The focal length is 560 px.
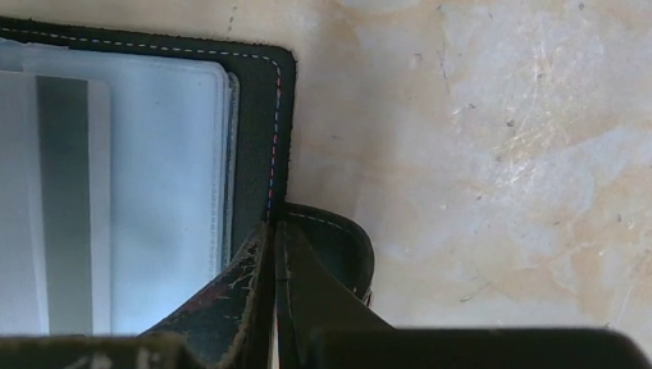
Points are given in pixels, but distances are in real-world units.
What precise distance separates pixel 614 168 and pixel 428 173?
0.145 feet

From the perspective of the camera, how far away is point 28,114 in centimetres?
13.4

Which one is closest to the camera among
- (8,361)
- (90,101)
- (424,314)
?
(8,361)

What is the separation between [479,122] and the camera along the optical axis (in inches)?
5.40

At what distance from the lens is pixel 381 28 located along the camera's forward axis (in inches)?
5.17

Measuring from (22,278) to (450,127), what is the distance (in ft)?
0.405

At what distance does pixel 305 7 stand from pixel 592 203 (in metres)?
0.086

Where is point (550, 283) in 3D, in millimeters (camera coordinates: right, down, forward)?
(59, 26, 151)

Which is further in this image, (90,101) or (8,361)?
(90,101)

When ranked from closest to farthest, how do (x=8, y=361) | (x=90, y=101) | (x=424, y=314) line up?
(x=8, y=361), (x=90, y=101), (x=424, y=314)

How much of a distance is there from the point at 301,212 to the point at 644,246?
0.287 feet

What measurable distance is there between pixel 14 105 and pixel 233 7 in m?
0.060

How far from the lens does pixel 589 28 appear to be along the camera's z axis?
126 millimetres

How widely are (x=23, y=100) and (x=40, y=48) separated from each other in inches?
0.58

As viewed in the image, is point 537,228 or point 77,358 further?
point 537,228

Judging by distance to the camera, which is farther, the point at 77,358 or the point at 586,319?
the point at 586,319

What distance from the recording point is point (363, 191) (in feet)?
0.484

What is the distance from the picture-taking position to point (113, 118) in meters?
0.136

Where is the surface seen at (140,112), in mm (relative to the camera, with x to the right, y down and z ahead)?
(-47, -18, 136)

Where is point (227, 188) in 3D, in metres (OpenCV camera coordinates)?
(-0.026, 0.001, 0.143)

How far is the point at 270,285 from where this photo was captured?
0.104 meters

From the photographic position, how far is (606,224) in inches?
5.64

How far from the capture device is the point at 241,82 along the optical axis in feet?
0.445
